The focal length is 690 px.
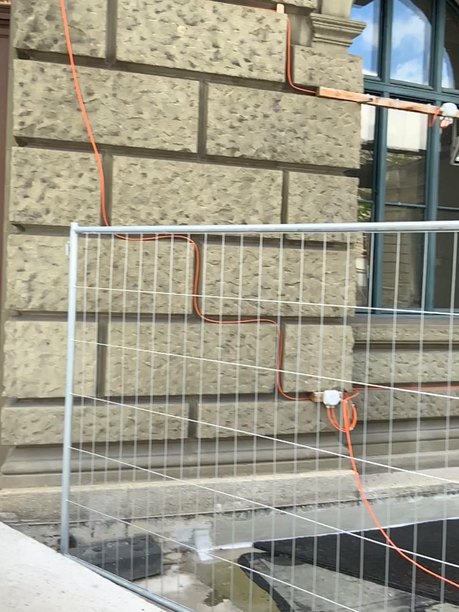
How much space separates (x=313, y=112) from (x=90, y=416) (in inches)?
94.9

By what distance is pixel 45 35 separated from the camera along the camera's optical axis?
4.04 meters

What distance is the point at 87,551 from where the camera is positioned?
13.0 feet

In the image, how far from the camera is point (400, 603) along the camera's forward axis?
3.70m

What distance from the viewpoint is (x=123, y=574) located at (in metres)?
3.90

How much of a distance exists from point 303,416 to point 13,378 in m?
1.87

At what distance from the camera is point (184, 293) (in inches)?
170

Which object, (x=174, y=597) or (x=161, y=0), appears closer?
(x=174, y=597)

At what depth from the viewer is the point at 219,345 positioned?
4394 mm

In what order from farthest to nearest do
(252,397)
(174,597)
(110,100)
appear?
1. (252,397)
2. (110,100)
3. (174,597)

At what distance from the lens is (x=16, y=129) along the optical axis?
159 inches

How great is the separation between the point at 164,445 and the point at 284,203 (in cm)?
172

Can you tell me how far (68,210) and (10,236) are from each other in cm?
37

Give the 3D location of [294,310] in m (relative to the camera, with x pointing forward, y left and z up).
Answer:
(4.54, -0.43, -0.03)

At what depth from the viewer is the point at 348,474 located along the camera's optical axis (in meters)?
4.66

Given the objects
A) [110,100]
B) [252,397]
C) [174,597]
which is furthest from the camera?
[252,397]

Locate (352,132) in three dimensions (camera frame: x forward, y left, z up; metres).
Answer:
(4.63, -0.83, 1.18)

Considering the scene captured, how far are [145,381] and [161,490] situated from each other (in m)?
0.69

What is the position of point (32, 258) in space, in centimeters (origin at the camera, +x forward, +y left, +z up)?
(407, 115, 28)

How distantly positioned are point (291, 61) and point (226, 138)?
694 millimetres

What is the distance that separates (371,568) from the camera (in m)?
4.12

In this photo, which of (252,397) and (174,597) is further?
(252,397)
